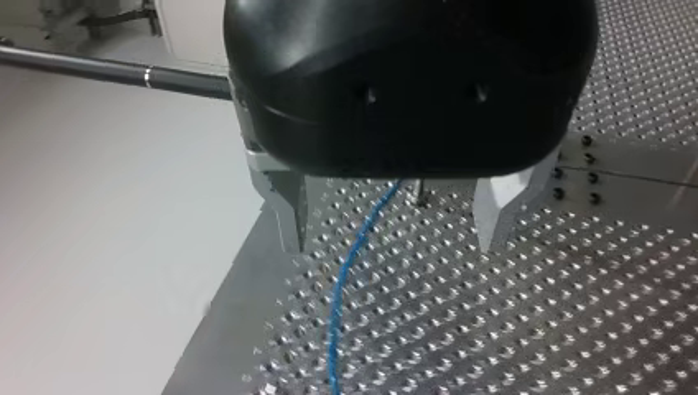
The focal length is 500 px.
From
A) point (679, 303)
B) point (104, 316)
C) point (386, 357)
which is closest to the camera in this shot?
point (386, 357)

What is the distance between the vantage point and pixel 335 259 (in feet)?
1.308

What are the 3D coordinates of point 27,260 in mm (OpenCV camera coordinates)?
(-869, 127, 1332)

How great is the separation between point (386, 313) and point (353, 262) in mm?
54

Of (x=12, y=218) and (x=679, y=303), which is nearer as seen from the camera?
(x=679, y=303)

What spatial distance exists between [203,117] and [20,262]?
72.8 centimetres

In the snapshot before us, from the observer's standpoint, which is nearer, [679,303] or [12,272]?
[679,303]

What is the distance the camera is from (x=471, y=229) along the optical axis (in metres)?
0.426

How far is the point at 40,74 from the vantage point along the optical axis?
1970mm

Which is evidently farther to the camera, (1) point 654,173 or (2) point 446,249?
(1) point 654,173

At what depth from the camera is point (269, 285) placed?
381 mm

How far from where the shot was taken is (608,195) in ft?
1.496

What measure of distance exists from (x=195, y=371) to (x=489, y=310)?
0.209 metres

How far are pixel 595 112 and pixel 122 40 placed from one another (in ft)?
6.917

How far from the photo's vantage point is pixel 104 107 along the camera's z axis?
1.810 metres

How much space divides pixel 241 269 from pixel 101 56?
201.6cm

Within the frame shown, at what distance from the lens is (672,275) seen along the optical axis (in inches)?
15.36

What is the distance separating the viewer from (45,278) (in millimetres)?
1288

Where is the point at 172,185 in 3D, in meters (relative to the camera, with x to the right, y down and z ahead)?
(-0.556, -0.085, 1.526)

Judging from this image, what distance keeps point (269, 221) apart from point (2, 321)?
111.8 centimetres

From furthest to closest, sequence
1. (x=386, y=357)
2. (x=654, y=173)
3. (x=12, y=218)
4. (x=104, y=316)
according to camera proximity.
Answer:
(x=12, y=218) > (x=104, y=316) > (x=654, y=173) > (x=386, y=357)

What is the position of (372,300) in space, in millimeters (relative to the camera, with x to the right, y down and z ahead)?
(13, 64, 368)

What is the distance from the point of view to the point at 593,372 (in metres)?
0.329
